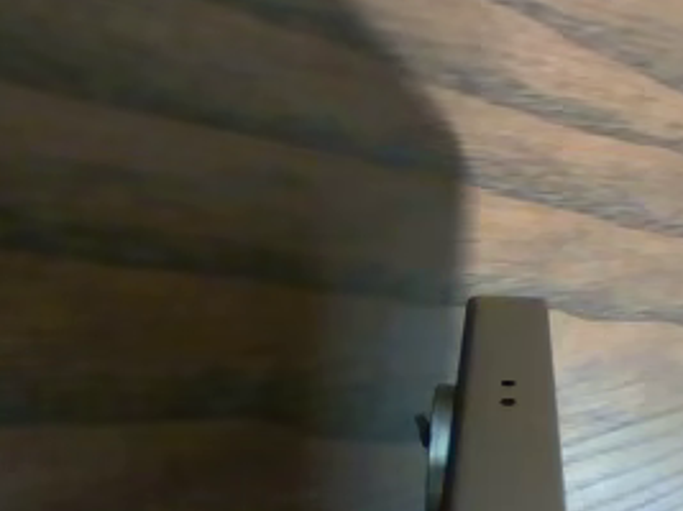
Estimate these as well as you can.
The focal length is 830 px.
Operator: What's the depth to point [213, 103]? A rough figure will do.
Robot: 3 in.
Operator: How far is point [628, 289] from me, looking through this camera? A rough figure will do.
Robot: 5 in.
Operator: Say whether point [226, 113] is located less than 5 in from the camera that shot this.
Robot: Yes.
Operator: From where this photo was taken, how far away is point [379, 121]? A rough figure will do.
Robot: 3 in.
